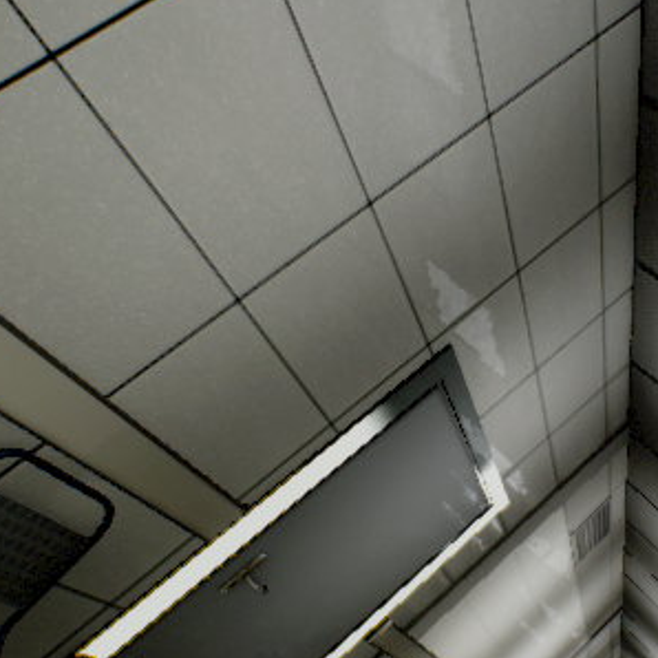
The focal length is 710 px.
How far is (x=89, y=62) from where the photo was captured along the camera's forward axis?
1545mm

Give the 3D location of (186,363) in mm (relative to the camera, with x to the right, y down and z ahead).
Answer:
(-390, 102, 2169)

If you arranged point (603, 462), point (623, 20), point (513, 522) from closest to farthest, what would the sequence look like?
point (623, 20), point (513, 522), point (603, 462)

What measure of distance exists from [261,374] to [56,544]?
0.75 metres

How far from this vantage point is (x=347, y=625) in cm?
397

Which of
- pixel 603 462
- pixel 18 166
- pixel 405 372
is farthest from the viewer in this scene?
pixel 603 462

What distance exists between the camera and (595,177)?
275 centimetres

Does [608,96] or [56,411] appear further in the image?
[608,96]

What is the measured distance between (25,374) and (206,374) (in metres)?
0.52

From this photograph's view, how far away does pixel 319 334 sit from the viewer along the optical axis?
7.89 feet

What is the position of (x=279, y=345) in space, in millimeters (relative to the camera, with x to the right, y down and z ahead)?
(-139, 55, 2335)

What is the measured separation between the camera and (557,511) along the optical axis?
16.6ft

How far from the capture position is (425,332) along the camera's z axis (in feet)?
8.97

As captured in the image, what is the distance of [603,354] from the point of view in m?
3.85

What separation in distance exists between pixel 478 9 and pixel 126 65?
970 mm

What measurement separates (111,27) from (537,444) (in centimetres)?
331

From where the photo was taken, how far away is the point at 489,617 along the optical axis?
5639mm

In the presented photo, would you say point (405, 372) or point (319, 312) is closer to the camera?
point (319, 312)

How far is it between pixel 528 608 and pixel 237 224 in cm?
557

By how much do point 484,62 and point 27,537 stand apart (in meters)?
1.88

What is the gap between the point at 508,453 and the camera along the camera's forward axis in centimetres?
390

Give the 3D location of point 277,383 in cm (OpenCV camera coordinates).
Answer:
(-15, 18, 244)

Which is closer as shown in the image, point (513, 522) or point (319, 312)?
point (319, 312)
